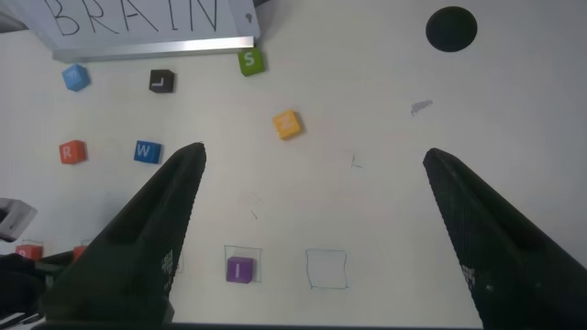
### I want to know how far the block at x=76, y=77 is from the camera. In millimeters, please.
448

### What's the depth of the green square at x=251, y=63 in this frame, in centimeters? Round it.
40

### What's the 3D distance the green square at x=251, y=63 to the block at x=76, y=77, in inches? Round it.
11

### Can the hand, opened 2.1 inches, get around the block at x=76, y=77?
Yes.

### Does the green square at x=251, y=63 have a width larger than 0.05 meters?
No.

